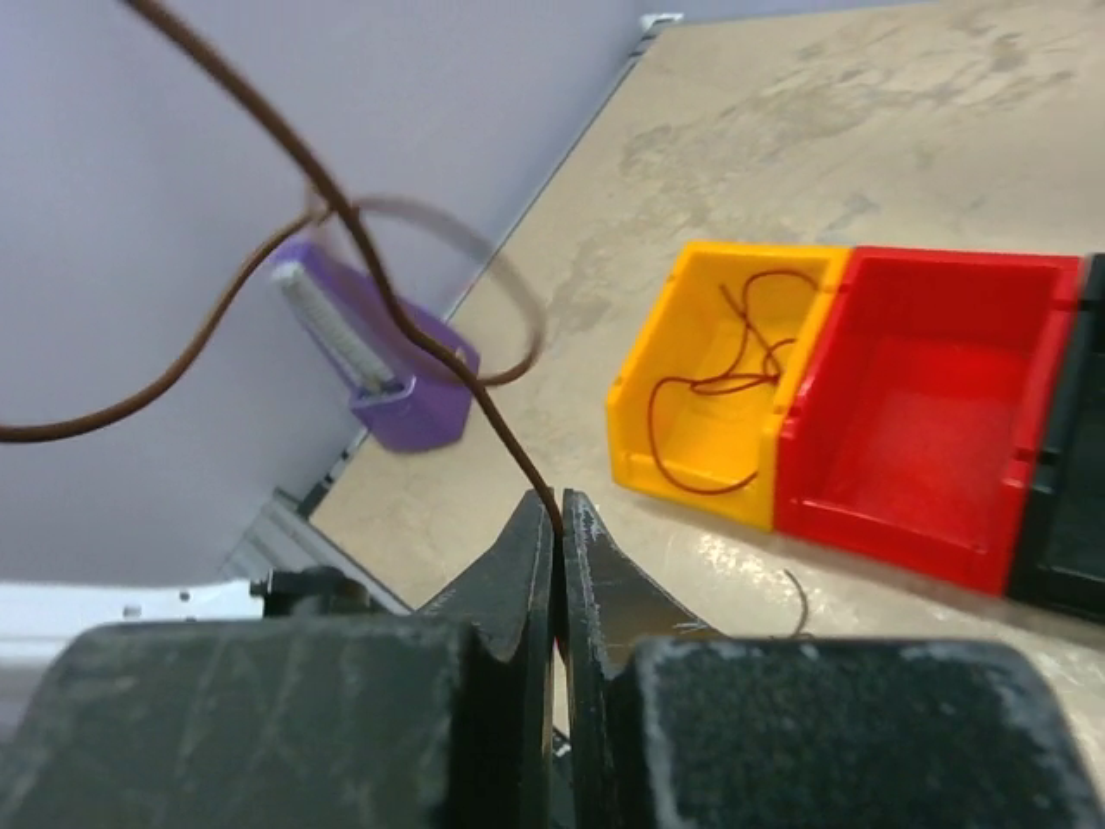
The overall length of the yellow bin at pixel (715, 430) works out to 182 millimetres.
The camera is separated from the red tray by 428 millimetres.
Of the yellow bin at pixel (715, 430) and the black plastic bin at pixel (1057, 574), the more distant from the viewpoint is the yellow bin.
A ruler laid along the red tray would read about 181 millimetres.
